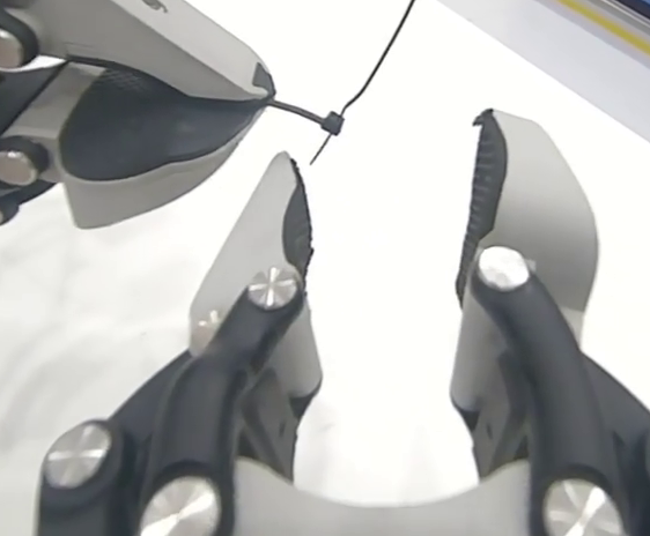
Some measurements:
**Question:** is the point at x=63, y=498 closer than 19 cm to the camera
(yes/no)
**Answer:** yes

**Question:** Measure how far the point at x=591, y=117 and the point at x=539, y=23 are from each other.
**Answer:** approximately 1603 mm

